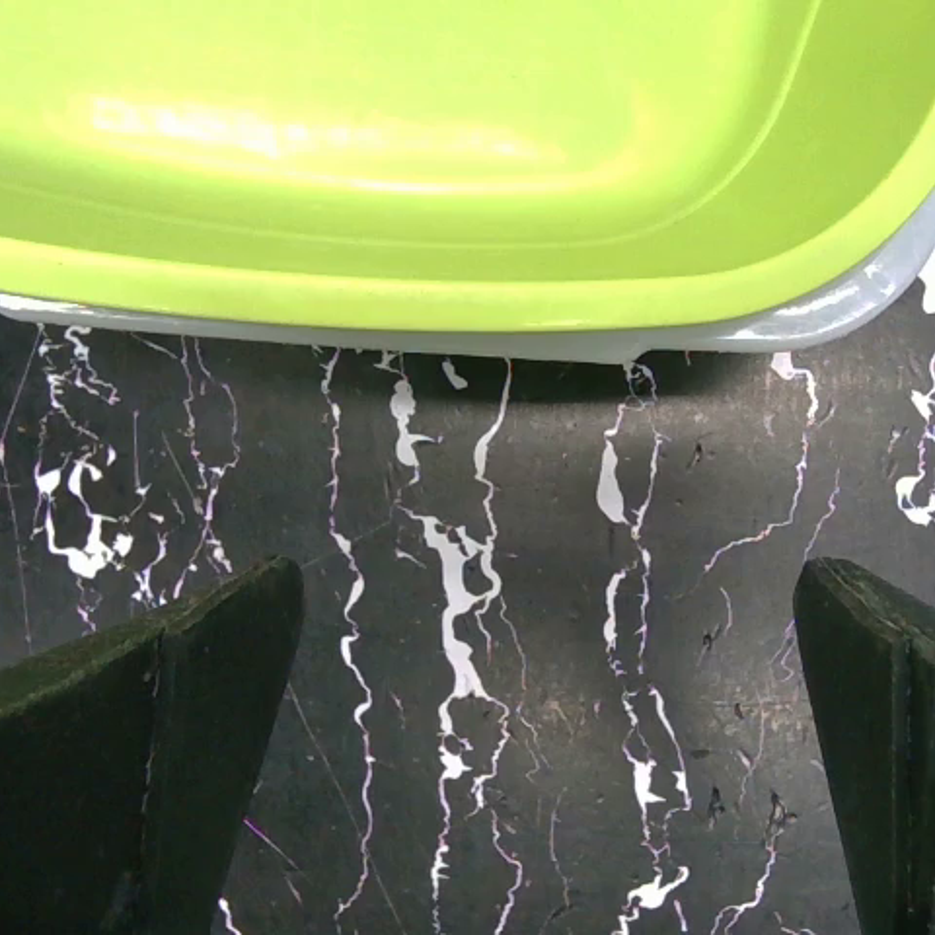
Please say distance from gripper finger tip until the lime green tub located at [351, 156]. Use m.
0.122 m
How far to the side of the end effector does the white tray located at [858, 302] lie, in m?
right by 0.063 m
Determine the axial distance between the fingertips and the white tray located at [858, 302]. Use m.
0.053 m
